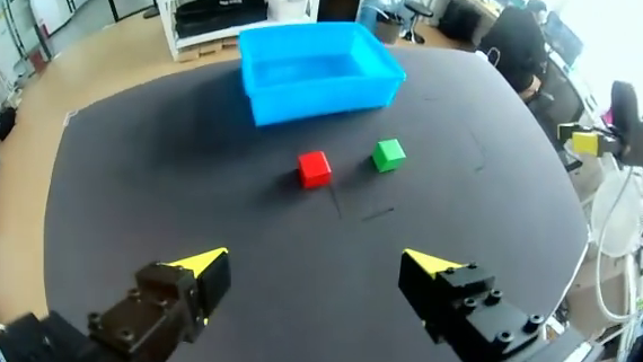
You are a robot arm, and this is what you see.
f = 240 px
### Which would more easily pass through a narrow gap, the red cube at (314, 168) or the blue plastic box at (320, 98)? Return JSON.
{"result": "the red cube"}

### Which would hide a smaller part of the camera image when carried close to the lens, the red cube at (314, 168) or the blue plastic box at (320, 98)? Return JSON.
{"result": "the red cube"}

